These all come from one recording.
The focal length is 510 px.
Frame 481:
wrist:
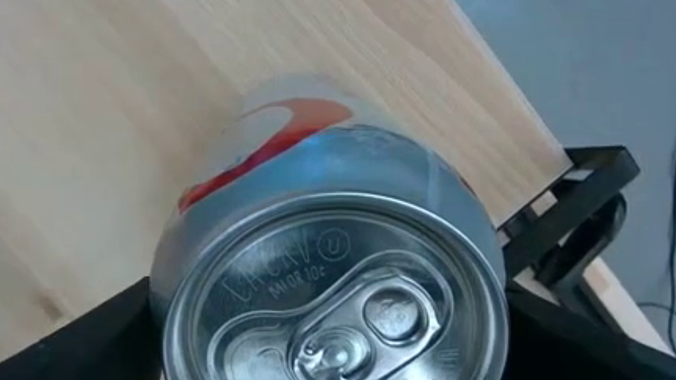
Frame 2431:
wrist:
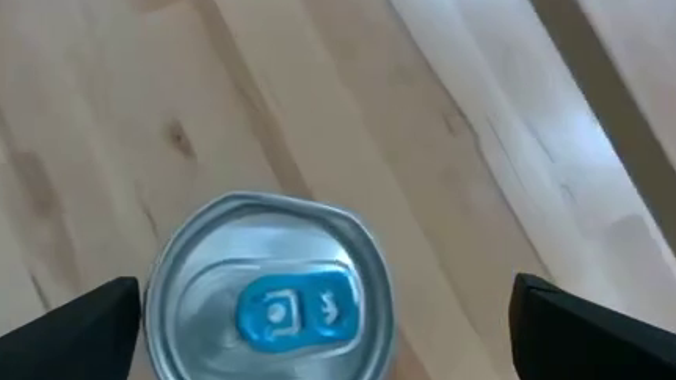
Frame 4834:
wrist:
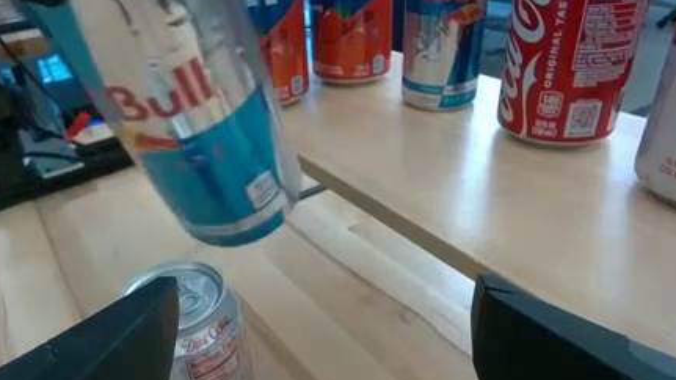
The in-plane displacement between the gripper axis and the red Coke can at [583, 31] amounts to 14 cm right and 5 cm up.
